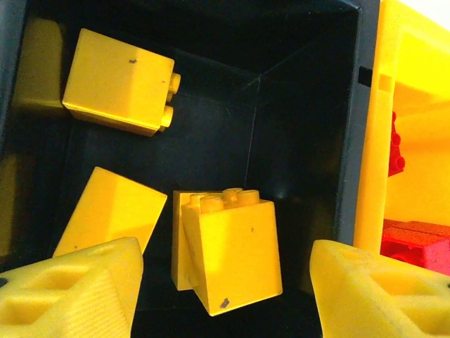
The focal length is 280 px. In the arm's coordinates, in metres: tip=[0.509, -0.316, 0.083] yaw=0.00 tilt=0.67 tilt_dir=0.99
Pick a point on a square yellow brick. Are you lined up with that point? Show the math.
Square yellow brick: at (235, 246)
Going straight down, the gripper lands at: (217, 247)
Offset right in the image ≈ 0.008 m
Offset up in the image ≈ 0.000 m
Image right, in the arm's axes = (cos(yaw), sin(yaw)) = (cos(0.00), sin(0.00)) = (1.000, 0.000)
Image up, in the arm's axes = (-sin(yaw), cos(yaw)) = (0.000, 1.000)
Move = offset right * image right + offset up * image up = 0.008 * (1.000, 0.000) + 0.000 * (0.000, 1.000) = (0.008, 0.000) m
Target = tip + move = (0.509, -0.316) + (0.008, 0.000) = (0.517, -0.316) m
Length of the move = sqrt(0.008^2 + 0.000^2) = 0.008 m
Lined up (within 0.02 m)? 0.008 < 0.02, so yes
